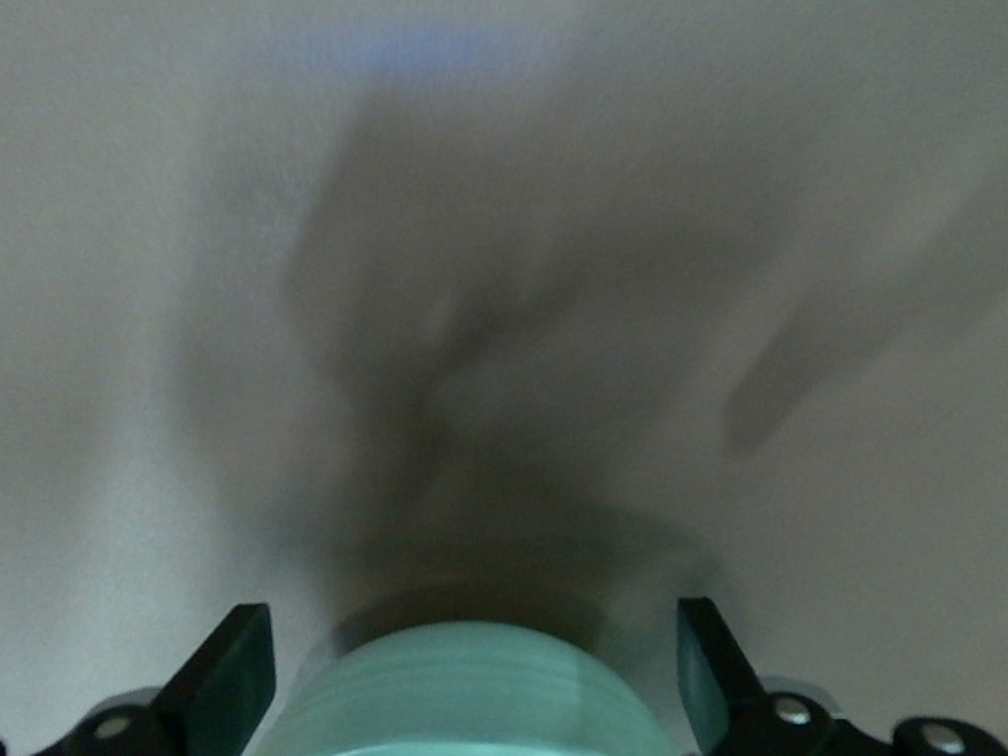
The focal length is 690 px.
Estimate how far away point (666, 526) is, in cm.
19.2
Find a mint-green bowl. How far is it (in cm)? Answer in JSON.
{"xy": [457, 700], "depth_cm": 14.5}
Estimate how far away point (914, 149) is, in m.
0.143
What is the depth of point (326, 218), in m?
0.148
